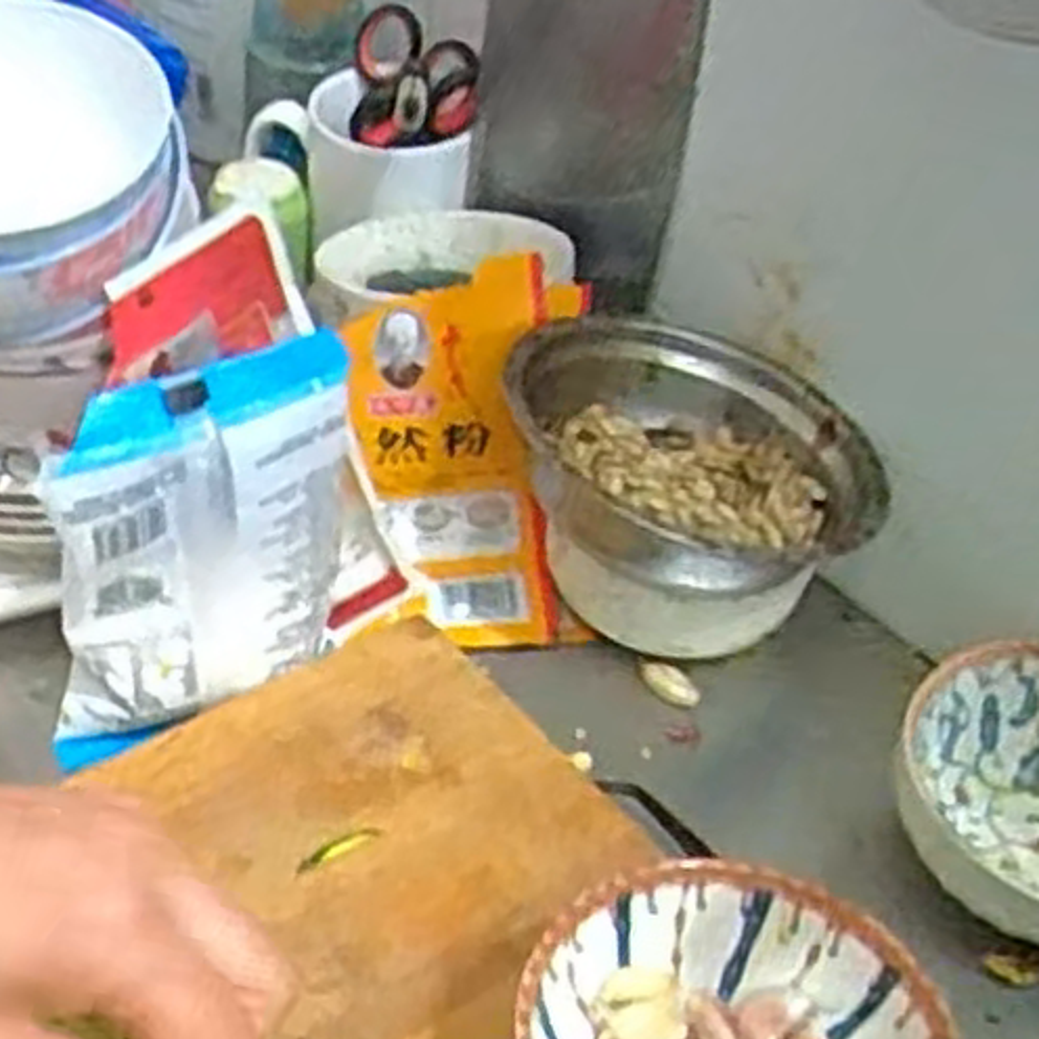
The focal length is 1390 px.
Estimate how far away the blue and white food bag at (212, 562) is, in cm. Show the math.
Edges: (333, 333), (56, 743)
Physical size ≈ 17.1 cm
Size in pixels = √((333 - 56)² + (743 - 333)²) = 495 px
Depth = focal length · physical size / size in pixels = 1390 · 17.1 / 495 = 48.0 cm
